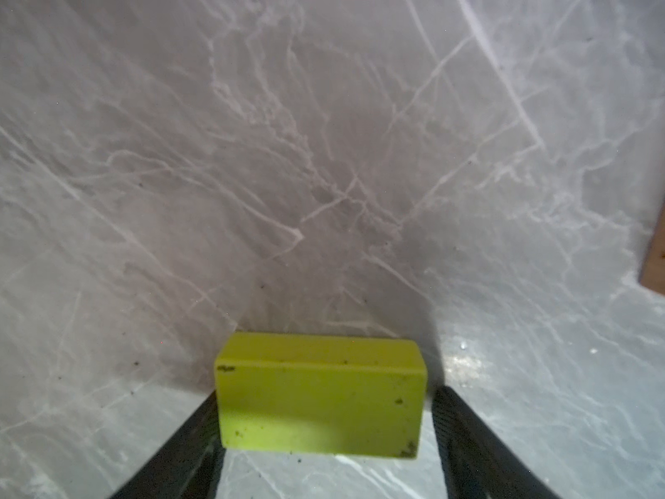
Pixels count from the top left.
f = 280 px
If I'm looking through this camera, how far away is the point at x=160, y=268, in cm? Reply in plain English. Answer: 8.9 cm, roughly.
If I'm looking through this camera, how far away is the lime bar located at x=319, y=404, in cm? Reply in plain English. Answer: 8.1 cm, roughly.
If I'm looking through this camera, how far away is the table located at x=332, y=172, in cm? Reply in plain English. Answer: 7.9 cm, roughly.
